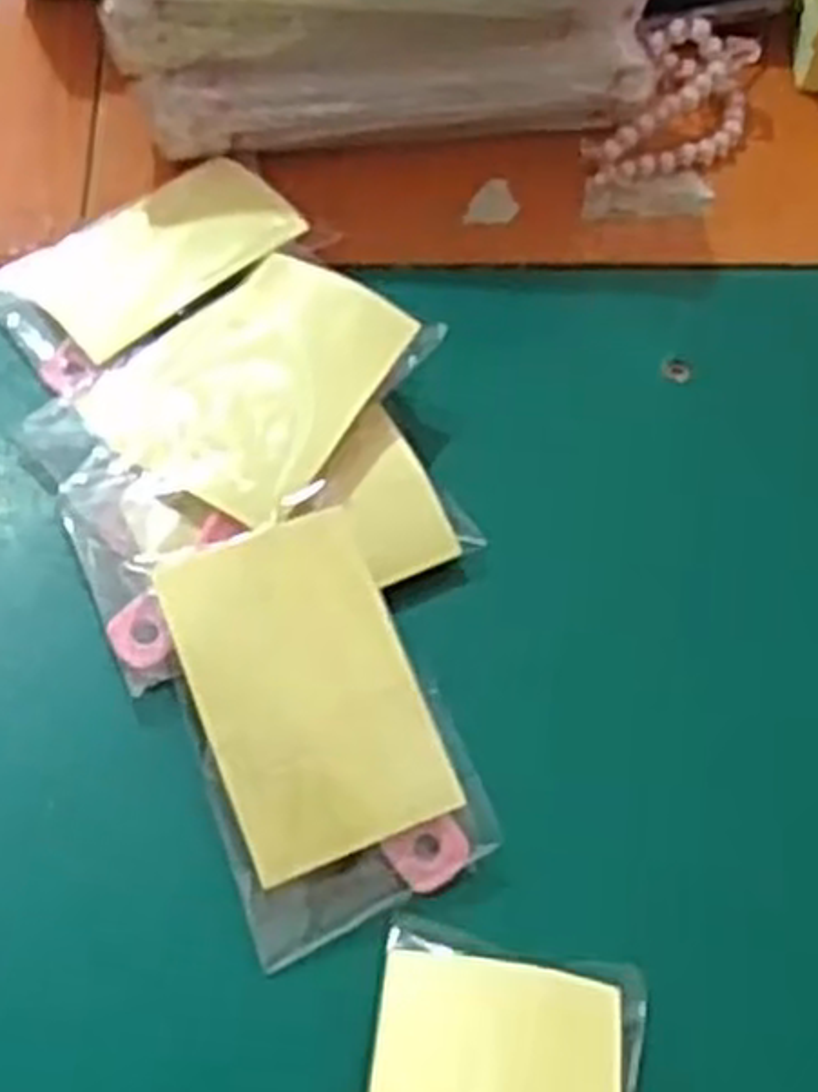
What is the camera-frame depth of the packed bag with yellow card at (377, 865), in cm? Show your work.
Edge pixels: (269, 634), (375, 918)
Actual span parallel to the image plane: about 8.5 cm
Span in pixels = sqrt((375 - 269)^2 + (918 - 634)^2) = 303 px
Focal length: about 1330 px
Distance from the camera = focal length * actual span / span in pixels = 1330 * 8.5 / 303 = 37.3 cm
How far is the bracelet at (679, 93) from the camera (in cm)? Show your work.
Edge pixels: (698, 14), (603, 189)
Actual span parallel to the image plane: about 8.0 cm
Span in pixels = sqrt((698 - 603)^2 + (189 - 14)^2) = 199 px
Distance from the camera = focal length * actual span / span in pixels = 1330 * 8.0 / 199 = 53.5 cm
